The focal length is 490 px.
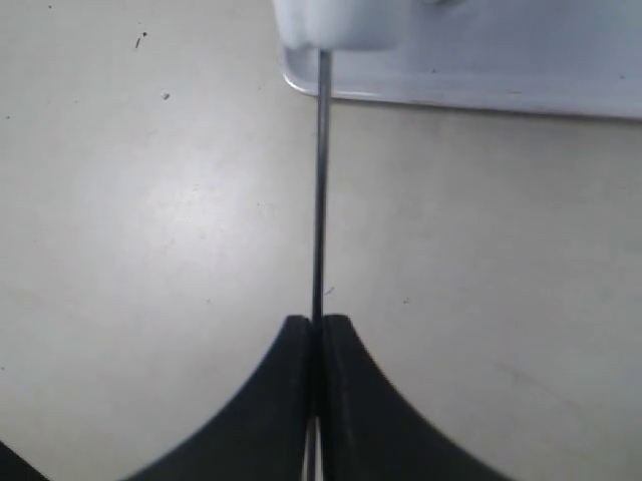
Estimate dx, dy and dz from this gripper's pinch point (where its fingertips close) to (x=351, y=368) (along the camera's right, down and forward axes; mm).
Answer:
(6, -5, -30)

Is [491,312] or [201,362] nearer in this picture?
[491,312]

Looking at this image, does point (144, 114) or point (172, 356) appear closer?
point (172, 356)

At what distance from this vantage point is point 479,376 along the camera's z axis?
20.4cm

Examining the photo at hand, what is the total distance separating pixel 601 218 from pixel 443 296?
0.069m

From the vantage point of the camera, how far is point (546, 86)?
21.9cm

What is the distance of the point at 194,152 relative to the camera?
1.028 feet

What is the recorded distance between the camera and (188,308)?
285 millimetres

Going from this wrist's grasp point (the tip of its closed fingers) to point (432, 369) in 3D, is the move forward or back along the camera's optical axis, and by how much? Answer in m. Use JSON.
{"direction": "forward", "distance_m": 0.093}

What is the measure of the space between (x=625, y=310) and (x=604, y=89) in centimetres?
9.1

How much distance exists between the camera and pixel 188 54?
1.107ft

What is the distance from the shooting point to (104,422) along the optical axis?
0.966 ft

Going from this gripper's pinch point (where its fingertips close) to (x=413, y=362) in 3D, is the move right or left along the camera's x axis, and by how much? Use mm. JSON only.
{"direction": "right", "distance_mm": 42}

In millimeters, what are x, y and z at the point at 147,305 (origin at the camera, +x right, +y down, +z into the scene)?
(-104, 52, 301)

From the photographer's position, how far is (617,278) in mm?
190

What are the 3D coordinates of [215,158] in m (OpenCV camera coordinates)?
(-0.064, -0.037, 0.303)

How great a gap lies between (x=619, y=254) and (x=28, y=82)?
452 millimetres

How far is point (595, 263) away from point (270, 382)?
160 millimetres

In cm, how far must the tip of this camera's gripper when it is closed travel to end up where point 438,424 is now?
11.4

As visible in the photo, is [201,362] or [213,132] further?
[213,132]

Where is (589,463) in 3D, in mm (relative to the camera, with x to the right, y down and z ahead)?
(97, 88, 180)

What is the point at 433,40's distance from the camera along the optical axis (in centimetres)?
25.1

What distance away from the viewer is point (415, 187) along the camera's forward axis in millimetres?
237

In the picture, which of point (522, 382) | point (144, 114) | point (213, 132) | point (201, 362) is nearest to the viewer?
point (522, 382)

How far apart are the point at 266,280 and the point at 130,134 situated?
160 mm

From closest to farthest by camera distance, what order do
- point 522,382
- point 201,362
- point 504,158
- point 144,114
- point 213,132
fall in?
1. point 522,382
2. point 504,158
3. point 201,362
4. point 213,132
5. point 144,114

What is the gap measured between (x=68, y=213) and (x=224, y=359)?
0.178 metres
